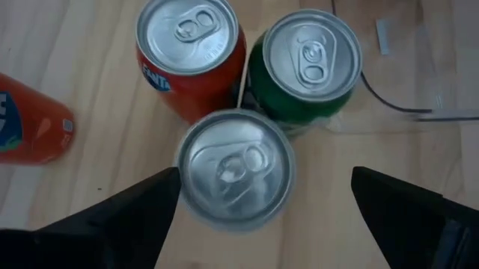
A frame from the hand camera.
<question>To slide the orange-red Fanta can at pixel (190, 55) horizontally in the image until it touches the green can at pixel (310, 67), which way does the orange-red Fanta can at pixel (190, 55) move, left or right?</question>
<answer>Right</answer>
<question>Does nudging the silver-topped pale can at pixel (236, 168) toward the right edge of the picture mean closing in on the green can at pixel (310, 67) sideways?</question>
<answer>Yes</answer>
